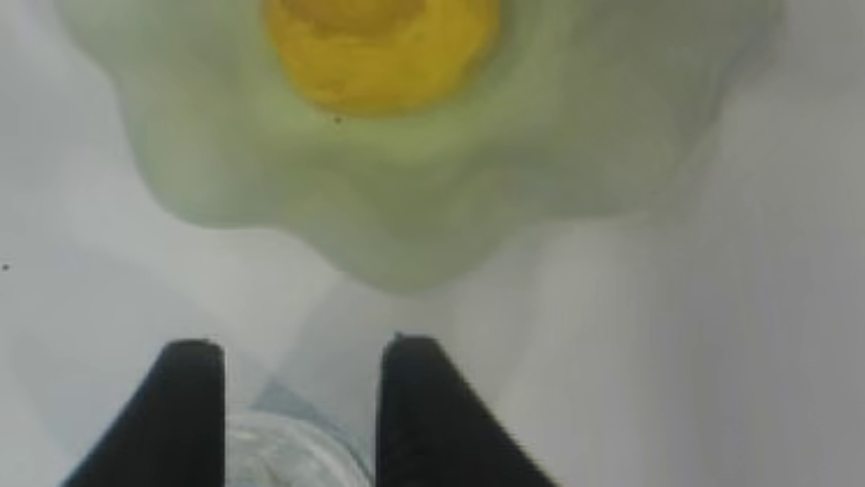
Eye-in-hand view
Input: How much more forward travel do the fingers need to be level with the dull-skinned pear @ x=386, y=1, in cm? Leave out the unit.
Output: 21.3
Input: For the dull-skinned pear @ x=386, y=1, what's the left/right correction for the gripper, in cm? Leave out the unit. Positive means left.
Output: -2.7
